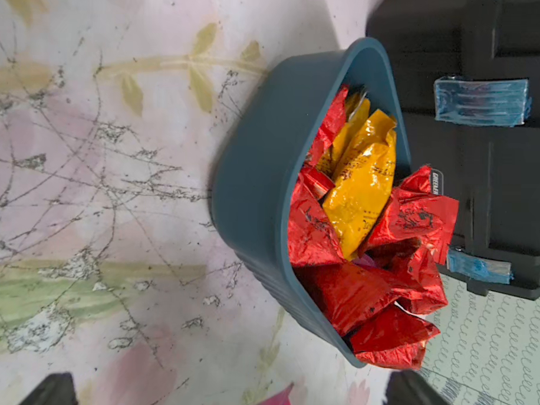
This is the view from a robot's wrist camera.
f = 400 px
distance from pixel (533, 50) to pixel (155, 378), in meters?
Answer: 0.363 m.
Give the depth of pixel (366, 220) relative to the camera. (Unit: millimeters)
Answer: 303 mm.
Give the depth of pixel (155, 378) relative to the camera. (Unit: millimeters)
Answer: 245 mm.
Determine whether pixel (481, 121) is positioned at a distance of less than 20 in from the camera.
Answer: Yes.
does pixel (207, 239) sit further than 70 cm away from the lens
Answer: No.
